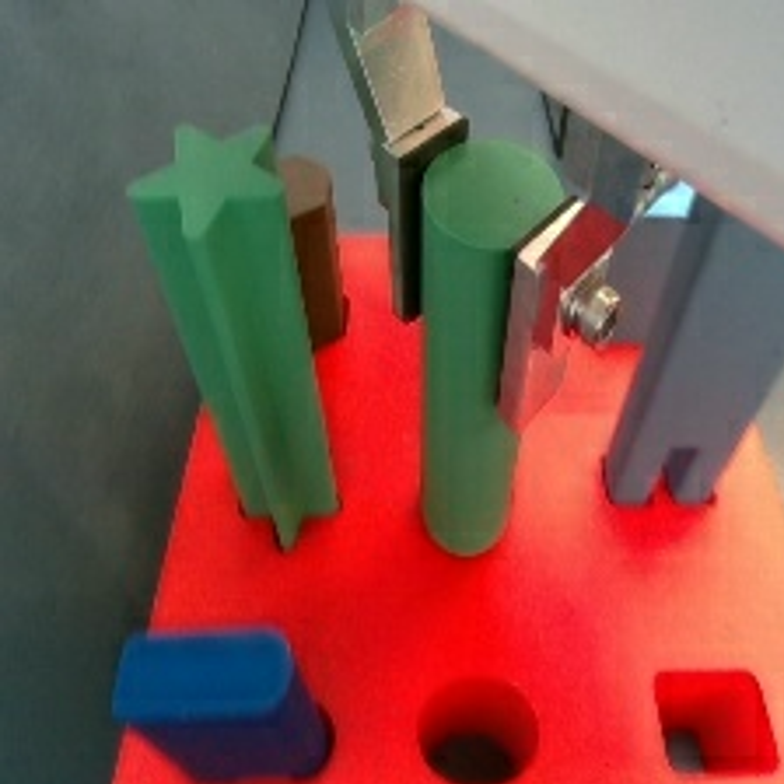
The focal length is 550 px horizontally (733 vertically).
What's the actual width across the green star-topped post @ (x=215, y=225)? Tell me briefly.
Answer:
3.3 cm
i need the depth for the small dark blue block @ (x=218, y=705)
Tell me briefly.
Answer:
Around 12.2 cm.
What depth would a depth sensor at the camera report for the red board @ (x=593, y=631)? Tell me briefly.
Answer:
I'd say 18.5 cm.
